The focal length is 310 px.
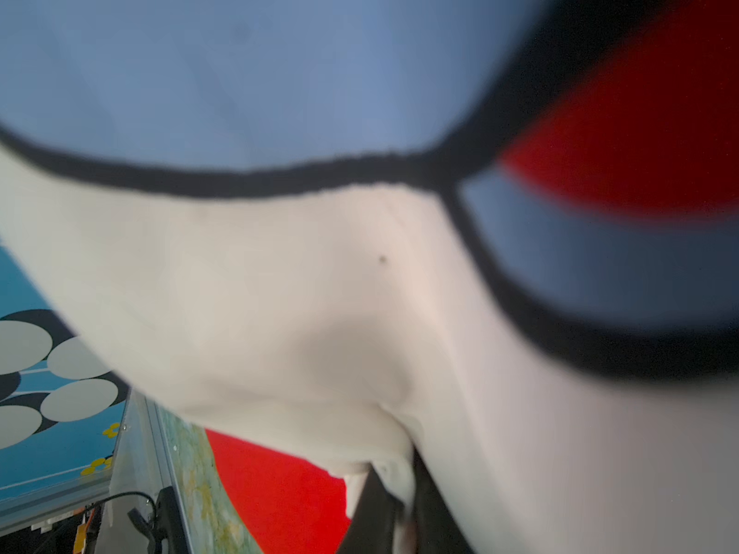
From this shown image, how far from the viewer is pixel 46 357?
44.2 centimetres

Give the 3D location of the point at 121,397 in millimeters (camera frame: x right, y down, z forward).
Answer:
(-392, 180, 539)

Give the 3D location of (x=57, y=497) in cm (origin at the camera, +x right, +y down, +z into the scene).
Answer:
(-50.2, 33.4, 56.4)

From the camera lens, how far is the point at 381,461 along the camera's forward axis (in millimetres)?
72

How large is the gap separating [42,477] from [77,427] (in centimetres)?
9.5

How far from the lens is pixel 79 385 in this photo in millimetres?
488

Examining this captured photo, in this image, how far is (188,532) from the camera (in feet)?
1.092

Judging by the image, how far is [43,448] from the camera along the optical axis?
0.512 meters

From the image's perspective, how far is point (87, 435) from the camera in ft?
1.785

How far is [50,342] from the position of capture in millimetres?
435

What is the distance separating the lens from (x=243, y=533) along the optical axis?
25.5 cm

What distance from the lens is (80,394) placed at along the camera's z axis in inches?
19.60

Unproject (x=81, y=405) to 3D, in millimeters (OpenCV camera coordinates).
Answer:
(-424, 178, 508)
